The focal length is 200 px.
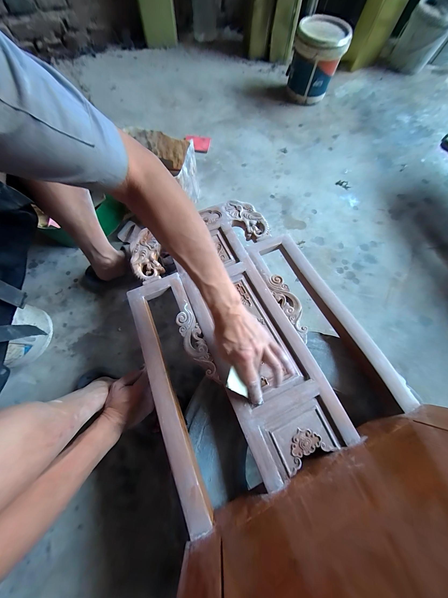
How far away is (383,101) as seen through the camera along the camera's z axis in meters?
0.889

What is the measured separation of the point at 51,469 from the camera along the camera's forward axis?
303 mm

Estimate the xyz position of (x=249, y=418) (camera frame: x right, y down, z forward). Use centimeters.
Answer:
(4.3, 20.2, 34.1)

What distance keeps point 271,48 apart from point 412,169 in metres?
1.005

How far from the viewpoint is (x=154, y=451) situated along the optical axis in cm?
48.3

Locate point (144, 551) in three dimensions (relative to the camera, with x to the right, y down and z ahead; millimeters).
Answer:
(-171, 545, 437)

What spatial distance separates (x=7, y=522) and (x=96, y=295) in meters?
0.479

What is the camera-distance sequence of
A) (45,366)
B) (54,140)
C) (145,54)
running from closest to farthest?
(54,140) → (45,366) → (145,54)

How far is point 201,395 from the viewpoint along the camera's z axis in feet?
1.295

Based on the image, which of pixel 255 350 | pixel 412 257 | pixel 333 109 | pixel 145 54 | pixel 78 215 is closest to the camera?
pixel 255 350

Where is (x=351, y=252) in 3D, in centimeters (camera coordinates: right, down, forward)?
(42.5, -15.4, 67.5)

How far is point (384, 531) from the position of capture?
293 mm

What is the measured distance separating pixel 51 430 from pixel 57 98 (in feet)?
1.239

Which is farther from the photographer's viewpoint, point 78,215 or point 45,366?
point 45,366

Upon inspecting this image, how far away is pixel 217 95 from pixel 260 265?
96.3 centimetres

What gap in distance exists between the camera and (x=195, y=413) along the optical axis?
0.381 metres

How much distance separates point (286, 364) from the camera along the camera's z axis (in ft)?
1.105

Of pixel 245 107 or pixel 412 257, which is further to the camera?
pixel 245 107

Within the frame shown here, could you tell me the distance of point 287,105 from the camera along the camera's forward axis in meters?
0.920

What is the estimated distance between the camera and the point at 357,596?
0.258 m

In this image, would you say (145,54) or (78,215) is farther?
(145,54)

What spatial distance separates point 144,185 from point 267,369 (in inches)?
13.70

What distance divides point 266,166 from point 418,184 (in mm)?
582
